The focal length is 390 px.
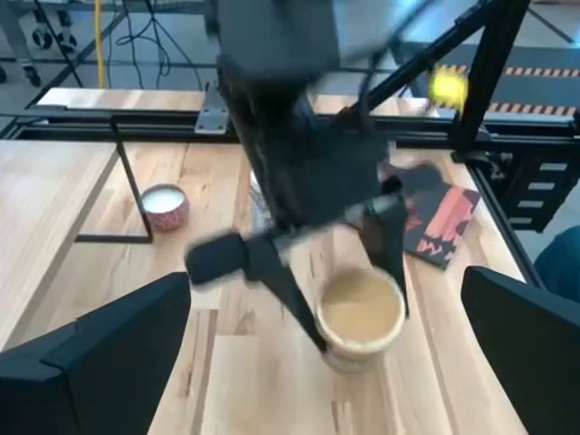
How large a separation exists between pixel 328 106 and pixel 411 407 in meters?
0.555

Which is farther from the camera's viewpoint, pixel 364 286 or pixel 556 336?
pixel 364 286

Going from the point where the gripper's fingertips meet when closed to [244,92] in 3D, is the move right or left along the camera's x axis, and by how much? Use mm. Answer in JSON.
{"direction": "left", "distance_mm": 37}

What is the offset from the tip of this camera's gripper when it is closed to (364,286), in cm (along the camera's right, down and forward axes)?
(4.0, 2.7, 15.8)

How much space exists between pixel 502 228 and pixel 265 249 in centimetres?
41.8

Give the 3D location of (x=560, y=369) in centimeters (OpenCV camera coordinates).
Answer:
(5.1, 2.8, 7.2)

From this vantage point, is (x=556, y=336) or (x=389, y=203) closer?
(x=556, y=336)

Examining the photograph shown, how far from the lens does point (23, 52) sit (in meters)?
2.247

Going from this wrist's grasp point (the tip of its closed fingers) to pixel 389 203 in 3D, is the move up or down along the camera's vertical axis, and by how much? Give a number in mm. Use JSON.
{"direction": "up", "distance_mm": 30}

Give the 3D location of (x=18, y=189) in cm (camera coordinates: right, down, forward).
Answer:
(-23.8, -2.5, 34.2)

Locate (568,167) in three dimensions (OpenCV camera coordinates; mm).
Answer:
(488, -88, 676)

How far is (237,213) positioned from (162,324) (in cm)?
45.3

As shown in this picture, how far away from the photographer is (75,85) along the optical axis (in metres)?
2.332

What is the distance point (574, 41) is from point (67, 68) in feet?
12.091

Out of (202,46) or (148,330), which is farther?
(202,46)

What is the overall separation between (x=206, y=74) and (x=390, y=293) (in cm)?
234.8

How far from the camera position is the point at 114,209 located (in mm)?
537

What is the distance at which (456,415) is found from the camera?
0.355m

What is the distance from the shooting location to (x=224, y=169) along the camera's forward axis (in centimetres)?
60.8

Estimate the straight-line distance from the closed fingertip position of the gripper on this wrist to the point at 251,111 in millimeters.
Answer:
169

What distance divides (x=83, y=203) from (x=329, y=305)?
0.733 ft

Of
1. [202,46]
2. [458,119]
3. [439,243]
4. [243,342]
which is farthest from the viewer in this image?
[202,46]

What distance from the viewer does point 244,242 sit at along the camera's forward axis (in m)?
0.254

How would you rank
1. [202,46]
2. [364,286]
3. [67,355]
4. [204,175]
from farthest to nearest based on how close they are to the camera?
[202,46] → [204,175] → [364,286] → [67,355]

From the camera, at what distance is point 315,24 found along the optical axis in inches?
7.57

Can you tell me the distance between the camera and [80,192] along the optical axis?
340 mm

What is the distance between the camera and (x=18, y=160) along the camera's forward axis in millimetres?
372
